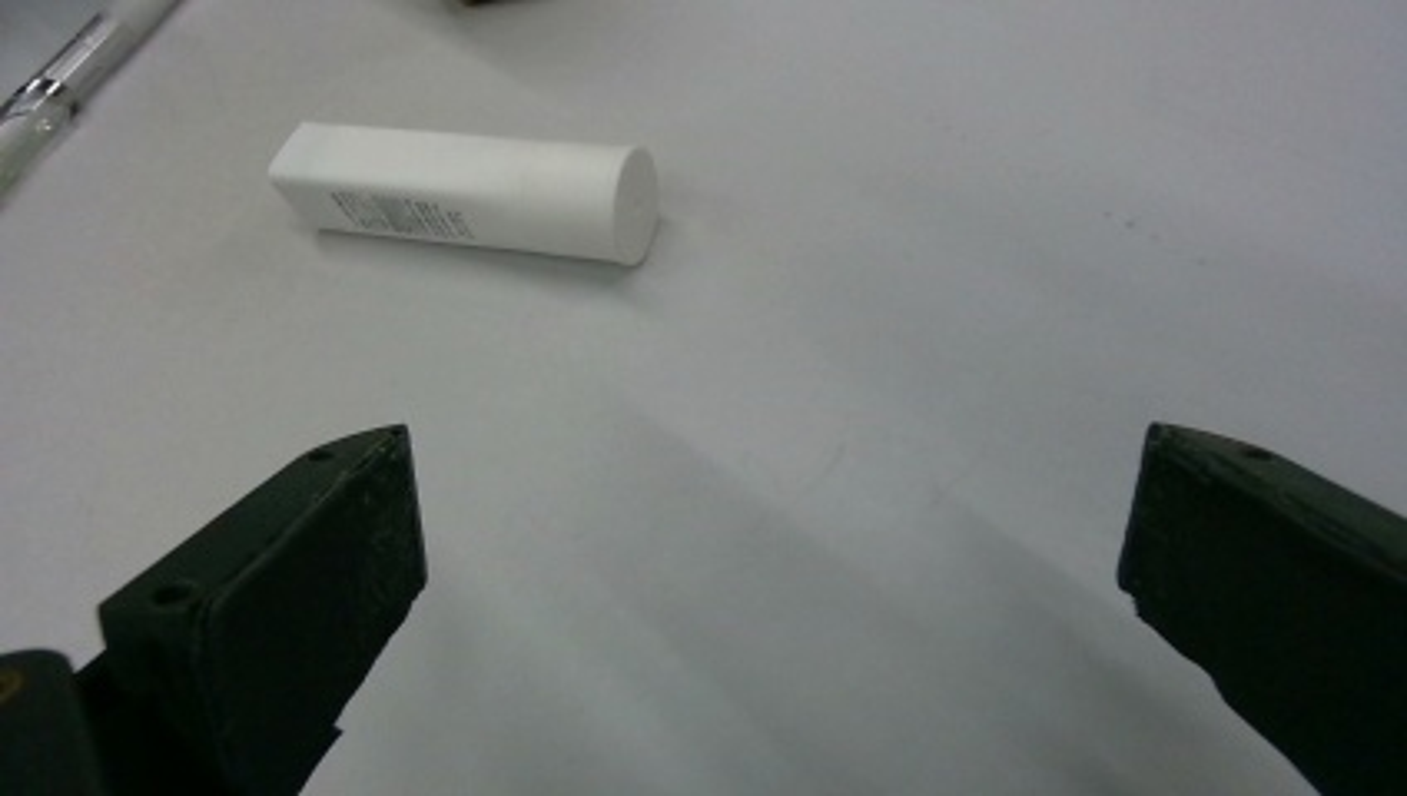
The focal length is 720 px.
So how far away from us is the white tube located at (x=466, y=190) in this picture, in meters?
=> 0.152 m
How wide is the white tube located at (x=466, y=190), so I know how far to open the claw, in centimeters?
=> 2.4 cm
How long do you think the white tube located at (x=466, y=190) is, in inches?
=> 3.6 in
